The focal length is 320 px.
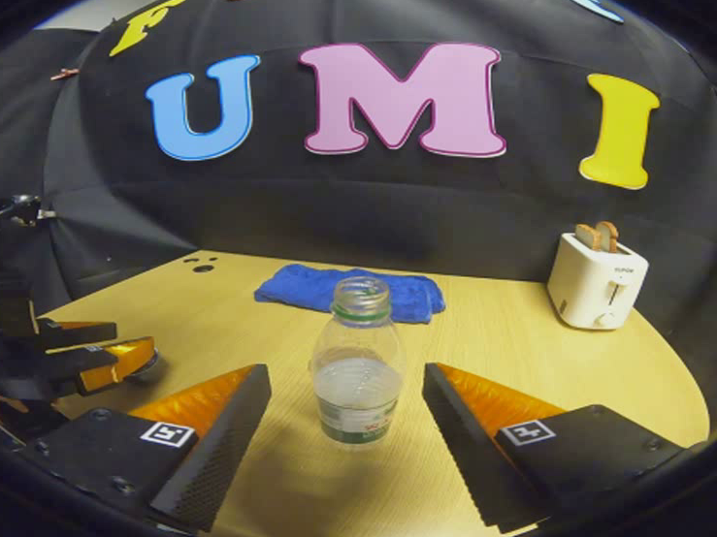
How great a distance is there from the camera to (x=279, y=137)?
637 mm

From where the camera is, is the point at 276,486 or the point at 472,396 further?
the point at 276,486

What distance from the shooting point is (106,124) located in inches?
24.00

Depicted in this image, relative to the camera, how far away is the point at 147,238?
0.815m

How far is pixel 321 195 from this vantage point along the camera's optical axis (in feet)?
2.270

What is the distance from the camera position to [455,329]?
51.2 centimetres

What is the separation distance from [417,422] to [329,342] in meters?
0.185

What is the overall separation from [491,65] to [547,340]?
0.595 meters

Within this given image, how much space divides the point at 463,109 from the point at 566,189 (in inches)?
11.23

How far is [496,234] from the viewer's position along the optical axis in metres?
0.651

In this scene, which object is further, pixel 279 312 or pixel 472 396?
pixel 279 312

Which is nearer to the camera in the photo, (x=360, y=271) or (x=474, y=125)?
(x=474, y=125)

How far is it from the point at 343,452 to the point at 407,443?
0.067 m

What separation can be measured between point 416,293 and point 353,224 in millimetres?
233

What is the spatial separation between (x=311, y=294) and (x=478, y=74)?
603mm

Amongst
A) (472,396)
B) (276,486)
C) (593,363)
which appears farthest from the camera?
(593,363)

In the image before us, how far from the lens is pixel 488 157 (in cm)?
57.2

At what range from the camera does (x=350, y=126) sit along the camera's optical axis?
60.0 centimetres

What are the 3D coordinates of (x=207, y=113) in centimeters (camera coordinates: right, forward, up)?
(-35.8, 62.9, 43.5)

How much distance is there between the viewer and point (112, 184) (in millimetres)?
710

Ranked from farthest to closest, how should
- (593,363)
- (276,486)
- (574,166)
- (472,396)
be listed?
(574,166) → (593,363) → (276,486) → (472,396)

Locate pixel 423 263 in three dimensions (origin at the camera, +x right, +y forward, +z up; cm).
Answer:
(15.1, 72.7, 1.6)

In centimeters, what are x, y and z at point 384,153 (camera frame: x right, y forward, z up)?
(5.7, 61.5, 26.8)
